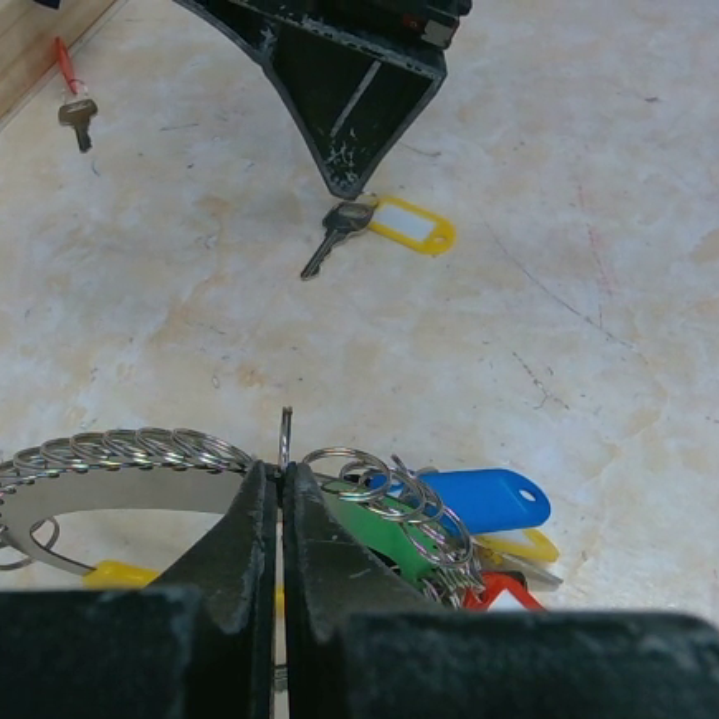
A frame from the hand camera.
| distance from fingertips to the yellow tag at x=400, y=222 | 8.0 inches |
